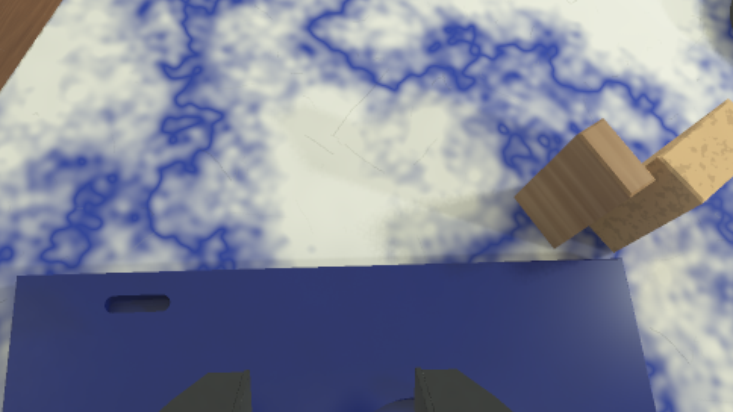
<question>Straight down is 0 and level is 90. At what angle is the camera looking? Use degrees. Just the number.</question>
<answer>24</answer>
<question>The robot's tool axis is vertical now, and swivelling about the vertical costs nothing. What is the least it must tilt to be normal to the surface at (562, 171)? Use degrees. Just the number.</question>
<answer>90</answer>
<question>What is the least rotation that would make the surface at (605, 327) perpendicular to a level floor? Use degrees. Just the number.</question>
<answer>90</answer>
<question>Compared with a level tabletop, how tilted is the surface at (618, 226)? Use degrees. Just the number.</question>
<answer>90</answer>
